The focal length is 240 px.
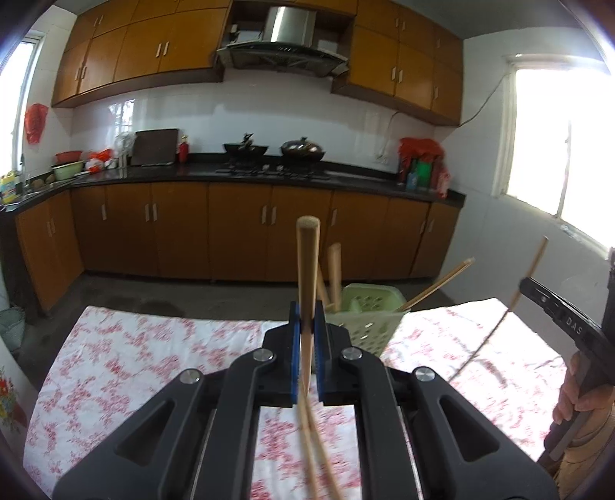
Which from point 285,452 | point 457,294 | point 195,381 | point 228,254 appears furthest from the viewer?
point 457,294

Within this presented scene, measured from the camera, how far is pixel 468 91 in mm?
1360

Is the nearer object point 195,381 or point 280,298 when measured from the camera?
point 195,381

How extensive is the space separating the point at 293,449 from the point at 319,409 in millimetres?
80

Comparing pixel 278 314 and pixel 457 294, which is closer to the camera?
pixel 278 314

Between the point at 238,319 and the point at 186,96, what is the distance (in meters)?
1.751

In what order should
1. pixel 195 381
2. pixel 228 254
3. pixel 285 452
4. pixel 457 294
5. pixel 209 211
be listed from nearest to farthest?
1. pixel 195 381
2. pixel 285 452
3. pixel 209 211
4. pixel 228 254
5. pixel 457 294

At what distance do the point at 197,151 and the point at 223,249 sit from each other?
88.9 cm

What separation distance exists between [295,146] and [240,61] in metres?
0.815

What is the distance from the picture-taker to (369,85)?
4.394ft

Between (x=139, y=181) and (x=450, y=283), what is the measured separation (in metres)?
2.511

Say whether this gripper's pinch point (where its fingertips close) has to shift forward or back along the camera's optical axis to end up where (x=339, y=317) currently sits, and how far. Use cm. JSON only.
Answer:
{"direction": "forward", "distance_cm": 16.7}

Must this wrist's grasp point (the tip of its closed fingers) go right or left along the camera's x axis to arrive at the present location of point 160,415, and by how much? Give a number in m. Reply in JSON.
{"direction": "left", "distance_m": 0.043}

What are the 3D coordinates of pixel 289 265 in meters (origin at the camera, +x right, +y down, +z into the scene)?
(-0.112, 0.102, 1.603)

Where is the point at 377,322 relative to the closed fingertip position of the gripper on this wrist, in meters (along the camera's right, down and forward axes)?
(0.102, 0.068, 0.186)

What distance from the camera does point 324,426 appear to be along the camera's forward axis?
0.268 meters

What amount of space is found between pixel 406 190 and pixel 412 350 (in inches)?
61.59

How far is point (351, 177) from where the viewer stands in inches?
71.27

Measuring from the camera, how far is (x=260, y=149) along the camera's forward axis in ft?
4.670

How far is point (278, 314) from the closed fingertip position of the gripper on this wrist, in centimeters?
134.5

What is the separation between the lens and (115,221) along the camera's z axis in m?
1.193

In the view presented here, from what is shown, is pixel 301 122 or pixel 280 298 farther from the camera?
pixel 301 122

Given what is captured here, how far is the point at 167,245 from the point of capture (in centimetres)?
135.5

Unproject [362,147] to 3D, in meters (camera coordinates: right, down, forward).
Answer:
(0.499, -0.911, 1.902)

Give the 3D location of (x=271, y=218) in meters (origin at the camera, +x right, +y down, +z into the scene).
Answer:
(-0.214, -0.198, 1.432)

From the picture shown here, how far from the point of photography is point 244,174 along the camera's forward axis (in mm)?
1354

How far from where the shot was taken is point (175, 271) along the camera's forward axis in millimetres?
1443
